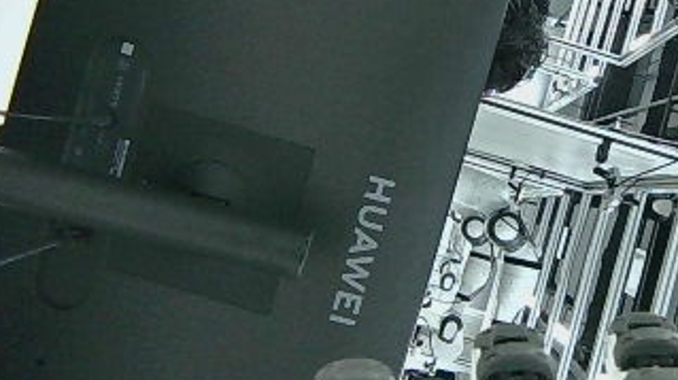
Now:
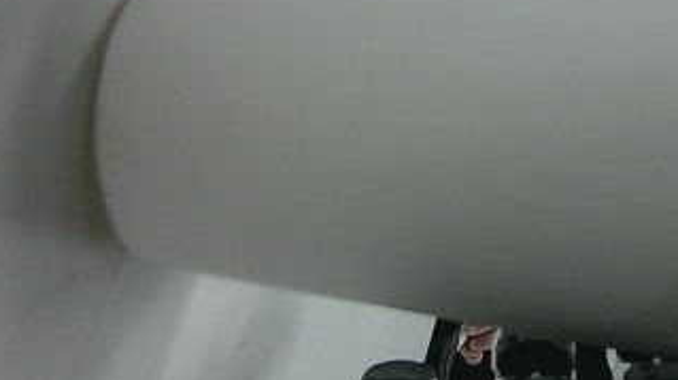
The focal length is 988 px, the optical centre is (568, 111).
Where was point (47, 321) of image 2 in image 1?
out of view
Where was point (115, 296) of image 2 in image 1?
out of view
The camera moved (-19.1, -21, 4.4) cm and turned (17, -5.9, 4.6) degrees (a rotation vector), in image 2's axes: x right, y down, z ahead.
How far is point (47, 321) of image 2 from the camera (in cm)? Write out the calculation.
Same point in image 1: out of view, so can't triangulate
Estimated depth ~ 15.7 cm
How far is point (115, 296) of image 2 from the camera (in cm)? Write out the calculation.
Same point in image 1: out of view, so can't triangulate
Estimated depth ~ 17.7 cm
